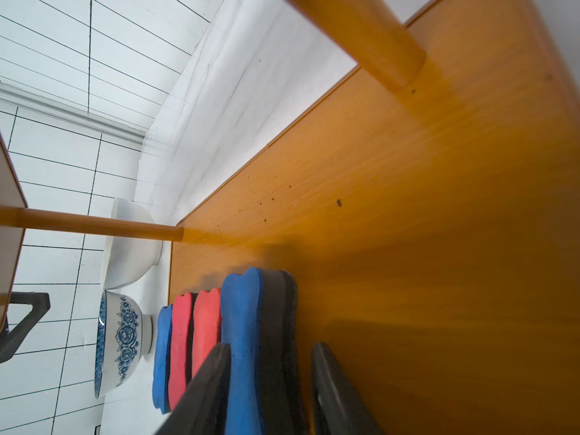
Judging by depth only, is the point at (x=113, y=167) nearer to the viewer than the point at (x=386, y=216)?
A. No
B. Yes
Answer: A. No
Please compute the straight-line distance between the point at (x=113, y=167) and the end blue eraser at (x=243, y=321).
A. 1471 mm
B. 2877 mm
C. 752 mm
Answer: C. 752 mm
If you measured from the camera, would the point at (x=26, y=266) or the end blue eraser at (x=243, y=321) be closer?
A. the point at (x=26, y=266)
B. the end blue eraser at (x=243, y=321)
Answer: B. the end blue eraser at (x=243, y=321)
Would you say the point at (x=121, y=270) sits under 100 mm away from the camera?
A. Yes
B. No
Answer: B. No
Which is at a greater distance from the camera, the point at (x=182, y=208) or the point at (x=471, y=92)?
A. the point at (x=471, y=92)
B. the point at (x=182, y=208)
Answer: B. the point at (x=182, y=208)
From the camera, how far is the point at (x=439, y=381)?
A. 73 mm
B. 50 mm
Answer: A. 73 mm
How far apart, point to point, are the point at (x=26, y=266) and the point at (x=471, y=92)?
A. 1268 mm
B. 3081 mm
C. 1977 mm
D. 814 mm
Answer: D. 814 mm
